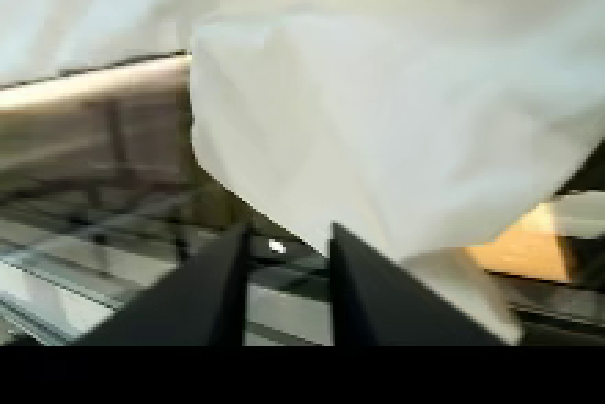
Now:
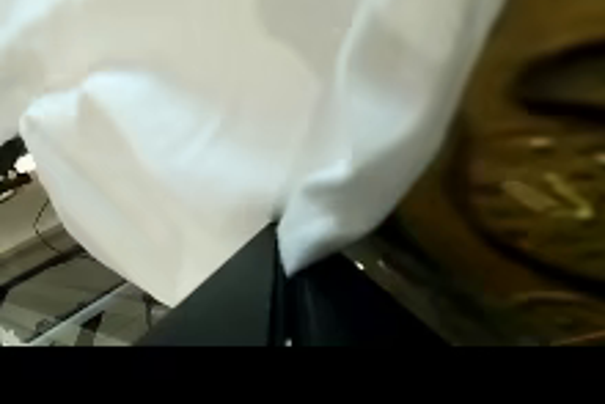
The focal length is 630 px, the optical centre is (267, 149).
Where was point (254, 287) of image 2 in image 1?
on the gripper
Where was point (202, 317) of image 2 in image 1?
on the gripper
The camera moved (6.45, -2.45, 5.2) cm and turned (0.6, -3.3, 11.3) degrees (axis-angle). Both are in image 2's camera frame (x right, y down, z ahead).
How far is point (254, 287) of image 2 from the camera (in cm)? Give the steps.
Match in image 1: it moves with the camera, so can't triangulate
Depth ~ 12.2 cm
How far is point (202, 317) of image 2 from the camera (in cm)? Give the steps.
Match in image 1: it moves with the camera, so can't triangulate
Depth ~ 10.7 cm
